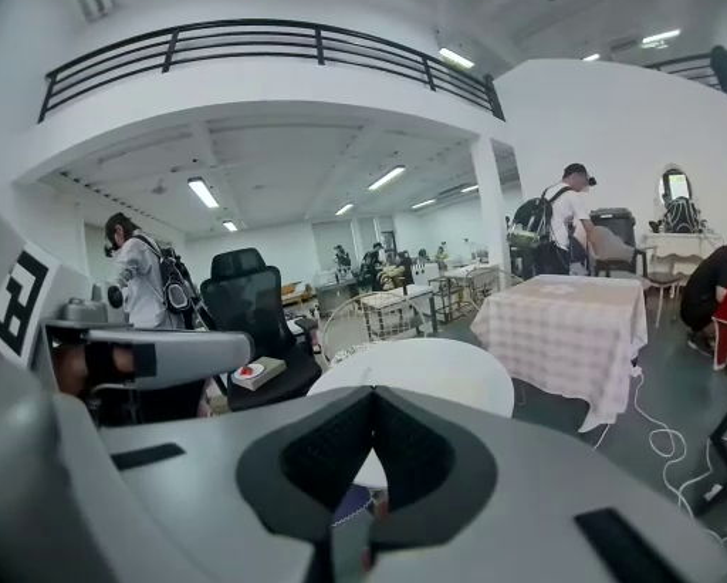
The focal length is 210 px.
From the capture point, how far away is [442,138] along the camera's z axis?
9.368ft

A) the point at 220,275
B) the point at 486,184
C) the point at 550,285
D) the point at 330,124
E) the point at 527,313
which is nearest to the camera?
the point at 527,313

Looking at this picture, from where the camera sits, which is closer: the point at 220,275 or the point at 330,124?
the point at 220,275

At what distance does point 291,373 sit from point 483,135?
11.502 feet

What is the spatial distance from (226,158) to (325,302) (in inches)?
113.90

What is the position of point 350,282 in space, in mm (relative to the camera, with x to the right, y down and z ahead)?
(-265, -179, 4172)

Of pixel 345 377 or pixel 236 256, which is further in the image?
pixel 236 256

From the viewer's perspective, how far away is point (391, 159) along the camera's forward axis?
353.0cm

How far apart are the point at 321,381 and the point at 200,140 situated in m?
2.560

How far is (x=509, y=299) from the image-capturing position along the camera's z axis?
0.850m

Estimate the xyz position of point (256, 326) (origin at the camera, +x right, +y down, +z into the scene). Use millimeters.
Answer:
(-694, 226, 1320)

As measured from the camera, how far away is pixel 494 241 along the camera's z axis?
2.631 meters

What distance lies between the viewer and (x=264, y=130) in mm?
2008

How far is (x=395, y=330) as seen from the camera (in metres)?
2.140

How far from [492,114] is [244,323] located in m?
4.518

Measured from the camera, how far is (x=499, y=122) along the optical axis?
245.0 cm

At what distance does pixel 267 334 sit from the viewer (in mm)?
1348

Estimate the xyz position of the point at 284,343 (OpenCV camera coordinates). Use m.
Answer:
(-0.530, 0.348, 1.394)

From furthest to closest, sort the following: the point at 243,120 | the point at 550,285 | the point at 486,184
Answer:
the point at 486,184 > the point at 243,120 > the point at 550,285

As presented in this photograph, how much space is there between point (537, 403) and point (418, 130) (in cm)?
336.2

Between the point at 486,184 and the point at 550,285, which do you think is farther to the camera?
the point at 486,184

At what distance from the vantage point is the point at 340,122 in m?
2.181

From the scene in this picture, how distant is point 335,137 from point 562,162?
322.6 centimetres
